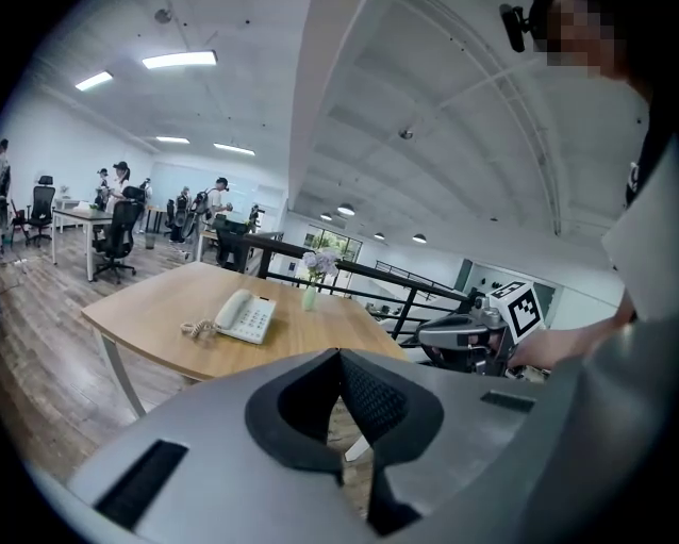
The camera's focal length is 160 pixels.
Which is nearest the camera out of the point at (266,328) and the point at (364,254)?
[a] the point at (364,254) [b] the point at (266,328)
[b] the point at (266,328)
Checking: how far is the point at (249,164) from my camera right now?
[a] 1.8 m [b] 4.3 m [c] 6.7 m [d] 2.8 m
[b] 4.3 m
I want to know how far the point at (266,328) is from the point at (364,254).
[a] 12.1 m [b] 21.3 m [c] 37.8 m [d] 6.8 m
[d] 6.8 m
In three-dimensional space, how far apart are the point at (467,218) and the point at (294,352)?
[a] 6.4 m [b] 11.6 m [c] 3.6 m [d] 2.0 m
[a] 6.4 m
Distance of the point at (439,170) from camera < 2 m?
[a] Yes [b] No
[b] No
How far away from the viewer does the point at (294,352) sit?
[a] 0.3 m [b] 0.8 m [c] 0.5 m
[c] 0.5 m
